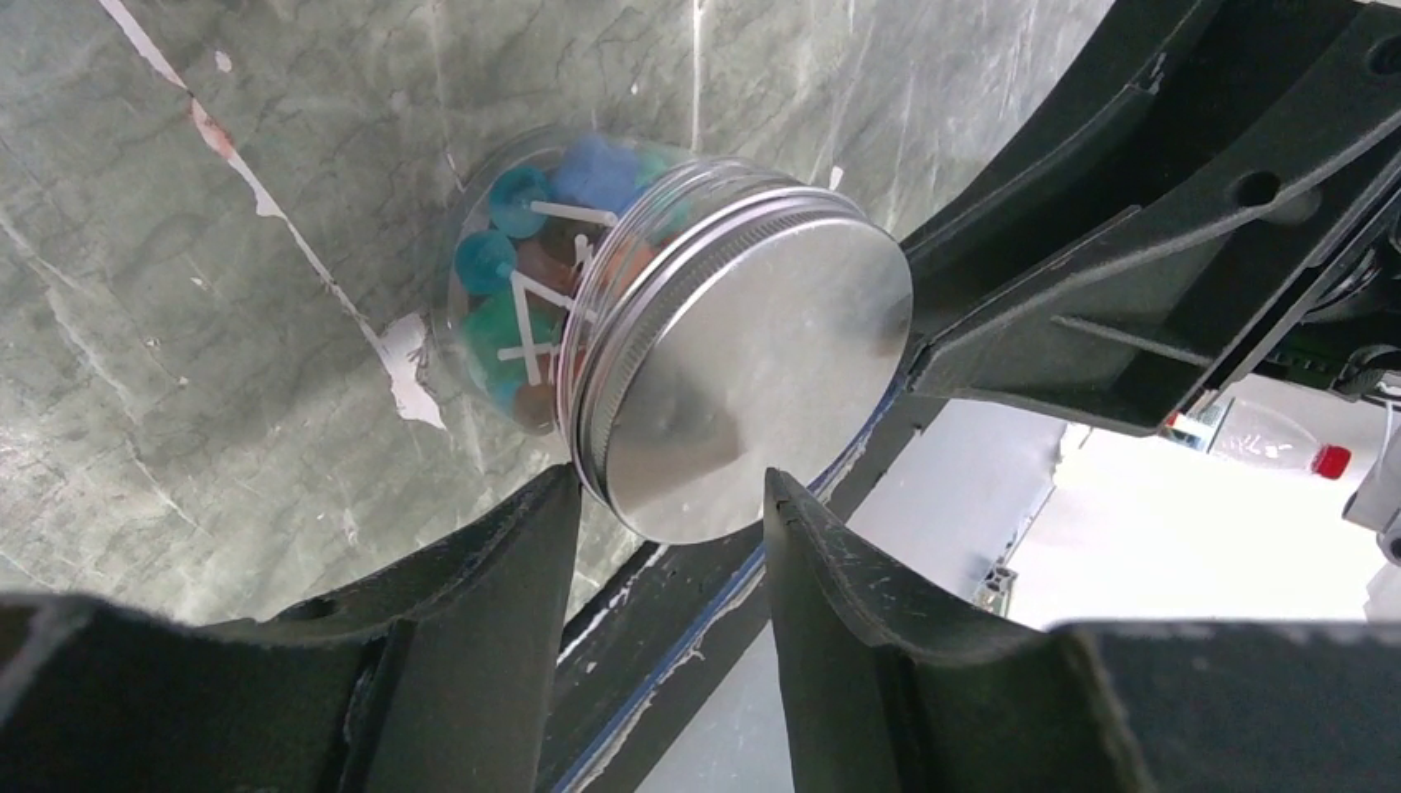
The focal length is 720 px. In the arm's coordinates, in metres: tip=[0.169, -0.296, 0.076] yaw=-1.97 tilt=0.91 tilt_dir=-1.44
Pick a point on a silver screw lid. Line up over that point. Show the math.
Silver screw lid: at (744, 370)
Where the gripper would land: (669, 484)
Error right in the picture ≈ 0.014 m
Error up in the picture ≈ 0.024 m
Picture right, in the arm's axes = (cos(yaw), sin(yaw)) = (cos(-1.97), sin(-1.97)) = (-0.389, -0.921)
Picture up, in the arm's axes = (-sin(yaw), cos(yaw)) = (0.921, -0.389)
Move = error right × picture right + error up × picture up = 0.014 × (-0.389, -0.921) + 0.024 × (0.921, -0.389) = (0.017, -0.022) m
Target = tip + move = (0.169, -0.296) + (0.017, -0.022) = (0.186, -0.318) m
Distance to move = √(0.017² + (-0.022)²) = 0.028 m
Lined up before the move (within 0.02 m)? 0.028 ≥ 0.02, so no
